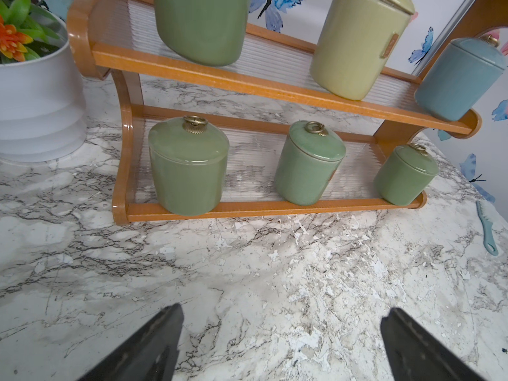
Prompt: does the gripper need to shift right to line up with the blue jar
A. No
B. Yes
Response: B.

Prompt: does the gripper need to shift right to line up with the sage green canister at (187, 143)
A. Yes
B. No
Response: B.

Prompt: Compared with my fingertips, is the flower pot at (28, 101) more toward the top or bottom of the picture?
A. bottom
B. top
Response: B.

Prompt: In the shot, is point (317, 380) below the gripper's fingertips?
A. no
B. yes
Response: B.

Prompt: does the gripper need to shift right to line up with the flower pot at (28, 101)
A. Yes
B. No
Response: B.

